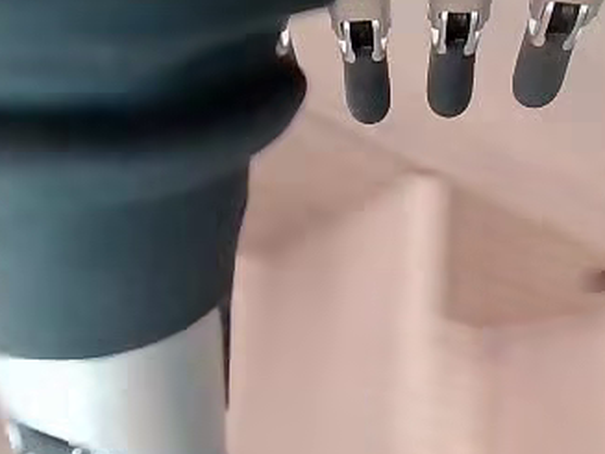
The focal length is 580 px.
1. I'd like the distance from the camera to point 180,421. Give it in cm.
7.1 centimetres
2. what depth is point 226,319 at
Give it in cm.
7.5 centimetres
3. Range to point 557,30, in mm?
156 millimetres
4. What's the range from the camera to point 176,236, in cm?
6.1 centimetres
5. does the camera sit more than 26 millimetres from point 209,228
yes
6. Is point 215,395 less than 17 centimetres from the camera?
yes
